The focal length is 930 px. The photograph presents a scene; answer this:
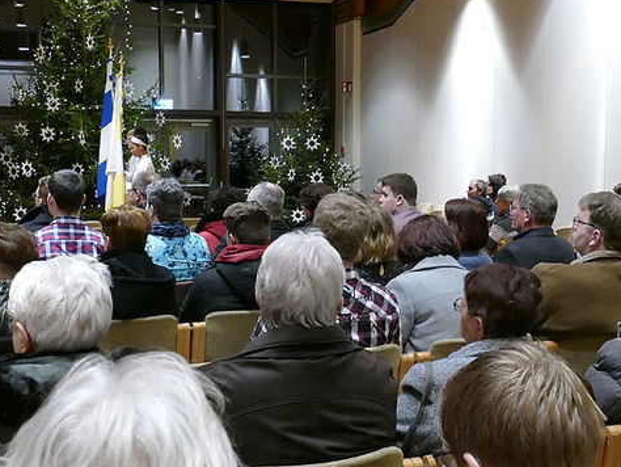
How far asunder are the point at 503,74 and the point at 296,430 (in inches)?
392

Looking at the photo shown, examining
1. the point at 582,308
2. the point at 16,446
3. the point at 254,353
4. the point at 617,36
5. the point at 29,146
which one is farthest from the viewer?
the point at 29,146

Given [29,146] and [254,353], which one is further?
[29,146]

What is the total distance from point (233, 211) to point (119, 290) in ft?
2.59

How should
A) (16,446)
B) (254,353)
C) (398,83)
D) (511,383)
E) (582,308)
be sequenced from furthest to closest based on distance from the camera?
1. (398,83)
2. (582,308)
3. (254,353)
4. (511,383)
5. (16,446)

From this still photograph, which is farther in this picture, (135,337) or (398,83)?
(398,83)

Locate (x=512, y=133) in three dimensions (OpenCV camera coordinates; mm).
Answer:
(2526, -1249, 11502)

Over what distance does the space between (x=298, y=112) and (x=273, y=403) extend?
11906 millimetres

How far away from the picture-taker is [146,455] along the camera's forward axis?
41.2 inches

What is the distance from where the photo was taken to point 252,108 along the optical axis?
15177mm

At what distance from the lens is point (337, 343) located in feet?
8.29

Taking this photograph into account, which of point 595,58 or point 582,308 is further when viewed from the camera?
point 595,58

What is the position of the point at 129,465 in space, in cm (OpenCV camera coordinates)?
(-20, 26, 104)

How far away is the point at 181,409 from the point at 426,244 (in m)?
3.30

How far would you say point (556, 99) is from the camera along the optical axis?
1066cm

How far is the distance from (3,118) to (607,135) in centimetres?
866

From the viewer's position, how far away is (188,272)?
566cm

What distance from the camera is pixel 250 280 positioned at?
473 cm

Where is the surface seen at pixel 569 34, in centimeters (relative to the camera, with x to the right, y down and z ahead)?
(292, -224, 1041)

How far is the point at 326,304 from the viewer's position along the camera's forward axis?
2.59 meters

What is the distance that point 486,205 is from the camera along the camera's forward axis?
32.6ft

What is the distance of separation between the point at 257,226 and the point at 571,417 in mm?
3517

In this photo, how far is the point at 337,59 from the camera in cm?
1558
